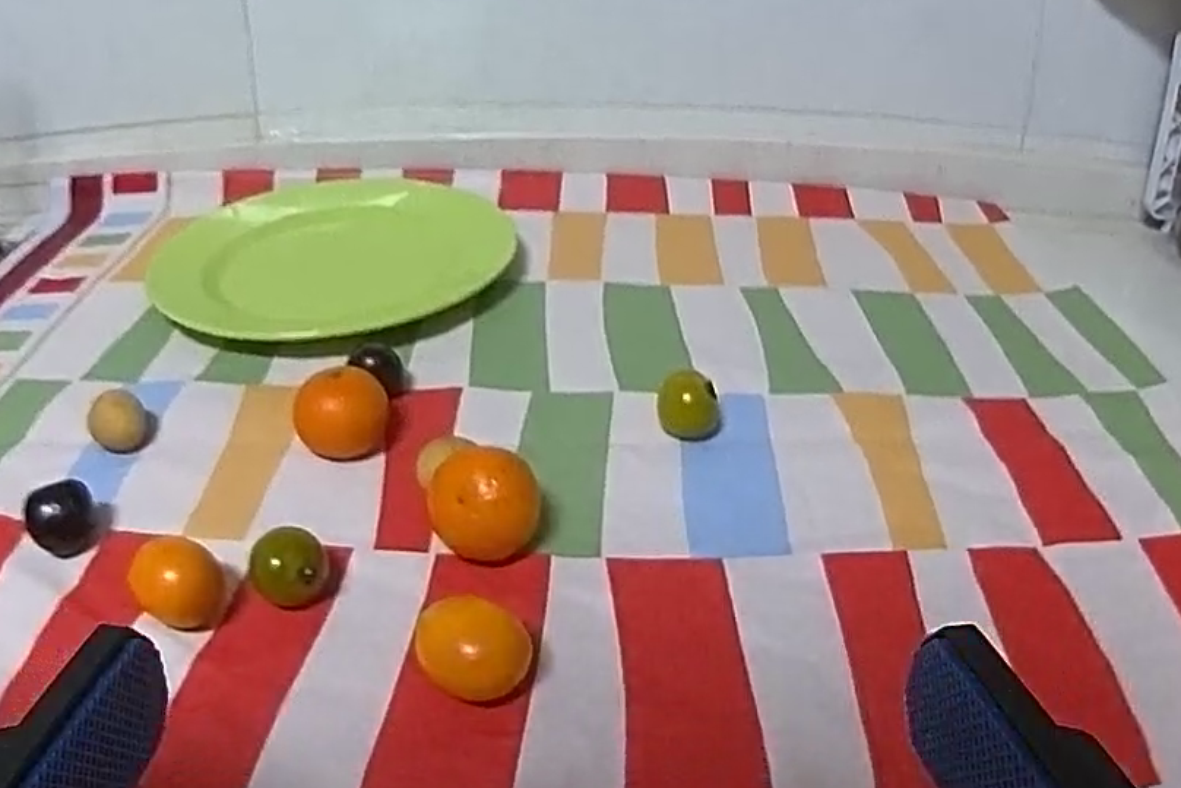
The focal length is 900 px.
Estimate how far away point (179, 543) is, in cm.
28.8
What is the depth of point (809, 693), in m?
0.262
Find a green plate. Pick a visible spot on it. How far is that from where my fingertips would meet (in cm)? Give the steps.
Where the fingertips would meet: at (545, 613), depth ~ 12.9 cm
Green plate: at (380, 252), depth ~ 53.5 cm
Ahead = object depth - fingertip depth = 53.5 - 12.9 = 40.6 cm
Right of the fingertips ~ -9.6 cm
Down from the fingertips ~ -10.5 cm
Total distance = sqrt(ahead**2 + right**2 + down**2) = sqrt(40.6**2 + (-9.6)**2 + (-10.5)**2) = 43.0 cm
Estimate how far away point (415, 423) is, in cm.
39.1
